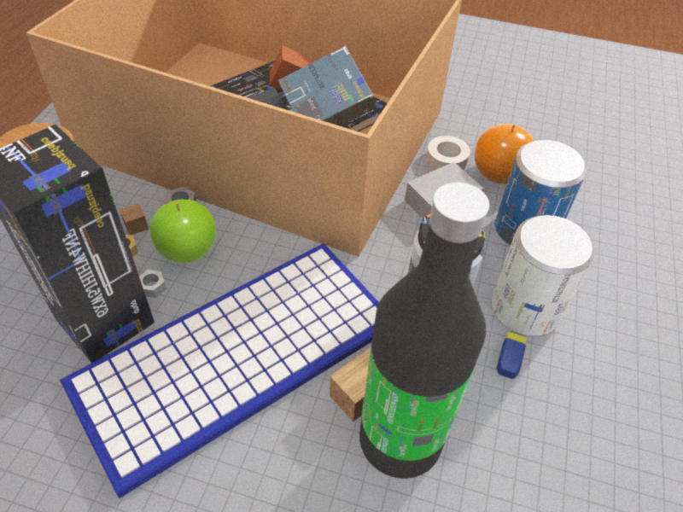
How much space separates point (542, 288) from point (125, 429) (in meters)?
0.399

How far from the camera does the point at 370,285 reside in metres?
0.680

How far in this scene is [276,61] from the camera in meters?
0.787

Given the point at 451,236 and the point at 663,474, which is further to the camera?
the point at 663,474

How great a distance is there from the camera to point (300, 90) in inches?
27.68

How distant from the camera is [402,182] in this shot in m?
0.789

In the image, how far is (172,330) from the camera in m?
0.613

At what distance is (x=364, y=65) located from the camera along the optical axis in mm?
879

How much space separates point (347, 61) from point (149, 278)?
0.326 m

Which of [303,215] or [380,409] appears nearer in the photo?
[380,409]

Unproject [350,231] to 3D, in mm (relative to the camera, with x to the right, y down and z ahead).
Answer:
(10, -27, 680)

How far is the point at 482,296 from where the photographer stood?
0.675m

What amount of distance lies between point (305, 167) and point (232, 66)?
0.378 m

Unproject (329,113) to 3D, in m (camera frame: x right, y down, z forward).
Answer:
(-0.013, -0.158, 0.687)

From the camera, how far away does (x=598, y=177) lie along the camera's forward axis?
80.8cm

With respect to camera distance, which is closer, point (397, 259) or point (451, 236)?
point (451, 236)

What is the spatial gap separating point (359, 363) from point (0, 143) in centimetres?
39.6
